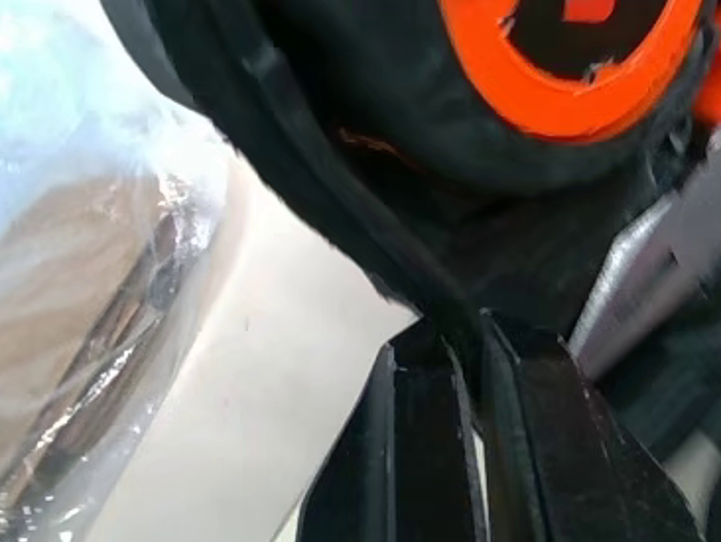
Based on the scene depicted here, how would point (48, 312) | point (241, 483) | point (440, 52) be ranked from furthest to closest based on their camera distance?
point (48, 312) → point (241, 483) → point (440, 52)

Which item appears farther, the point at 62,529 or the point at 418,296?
the point at 62,529

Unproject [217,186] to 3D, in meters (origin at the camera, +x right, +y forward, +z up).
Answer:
(-0.063, 0.347, 0.037)

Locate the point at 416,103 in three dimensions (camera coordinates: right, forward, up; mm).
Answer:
(5, 73, 16)

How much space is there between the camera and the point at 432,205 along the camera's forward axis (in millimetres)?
83

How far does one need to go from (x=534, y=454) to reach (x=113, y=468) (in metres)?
0.242

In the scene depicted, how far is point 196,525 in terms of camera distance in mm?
236

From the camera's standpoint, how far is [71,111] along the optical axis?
0.378 meters

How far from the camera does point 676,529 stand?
0.061 m

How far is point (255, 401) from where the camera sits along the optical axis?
25.4cm

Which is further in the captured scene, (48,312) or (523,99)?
(48,312)

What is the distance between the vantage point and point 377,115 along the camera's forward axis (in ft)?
0.242

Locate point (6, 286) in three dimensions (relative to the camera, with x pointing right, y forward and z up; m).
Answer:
(-0.148, 0.331, -0.007)

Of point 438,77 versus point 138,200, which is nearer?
point 438,77

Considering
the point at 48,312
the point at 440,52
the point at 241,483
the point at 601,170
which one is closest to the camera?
the point at 440,52

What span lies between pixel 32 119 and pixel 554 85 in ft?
1.186

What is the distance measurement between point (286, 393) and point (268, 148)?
0.184 metres

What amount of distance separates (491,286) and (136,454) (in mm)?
216

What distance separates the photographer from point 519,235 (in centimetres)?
9.3

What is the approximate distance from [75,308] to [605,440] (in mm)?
255

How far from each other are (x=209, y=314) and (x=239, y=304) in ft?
0.049

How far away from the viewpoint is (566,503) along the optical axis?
0.061 meters

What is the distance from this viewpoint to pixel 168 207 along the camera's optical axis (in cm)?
31.8
